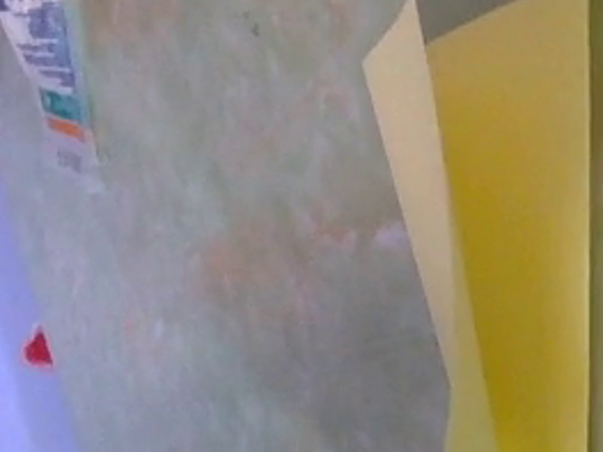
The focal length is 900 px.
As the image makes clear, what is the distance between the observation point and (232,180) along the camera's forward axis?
12.54 inches

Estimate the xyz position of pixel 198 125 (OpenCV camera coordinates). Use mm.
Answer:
(-36, -37, 335)

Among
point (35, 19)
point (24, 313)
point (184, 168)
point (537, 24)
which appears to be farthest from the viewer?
point (24, 313)

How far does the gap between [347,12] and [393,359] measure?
0.309 ft

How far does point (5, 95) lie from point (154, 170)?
11.01 inches

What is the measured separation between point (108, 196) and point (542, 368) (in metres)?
0.320

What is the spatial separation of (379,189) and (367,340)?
0.050 m

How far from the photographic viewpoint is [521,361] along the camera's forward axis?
0.617 feet

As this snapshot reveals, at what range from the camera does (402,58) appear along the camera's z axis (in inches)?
7.86

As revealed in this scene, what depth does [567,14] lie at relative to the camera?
154 millimetres

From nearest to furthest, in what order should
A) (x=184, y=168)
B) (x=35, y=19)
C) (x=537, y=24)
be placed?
(x=537, y=24) < (x=184, y=168) < (x=35, y=19)

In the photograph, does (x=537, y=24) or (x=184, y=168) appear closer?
(x=537, y=24)

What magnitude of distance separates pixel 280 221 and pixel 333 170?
45 millimetres

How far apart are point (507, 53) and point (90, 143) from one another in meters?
0.330

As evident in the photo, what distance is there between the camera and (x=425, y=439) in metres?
0.243

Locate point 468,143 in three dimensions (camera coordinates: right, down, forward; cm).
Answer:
(3.5, -1.7, 18.2)

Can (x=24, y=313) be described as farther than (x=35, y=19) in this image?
Yes

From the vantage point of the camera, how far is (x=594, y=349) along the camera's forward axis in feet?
0.569

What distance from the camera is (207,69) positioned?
316 mm

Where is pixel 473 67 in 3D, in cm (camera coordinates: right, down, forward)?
(3.4, -3.2, 17.6)

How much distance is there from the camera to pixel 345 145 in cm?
24.3

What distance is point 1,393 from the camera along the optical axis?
78.4 cm

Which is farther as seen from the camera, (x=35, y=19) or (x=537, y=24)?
(x=35, y=19)
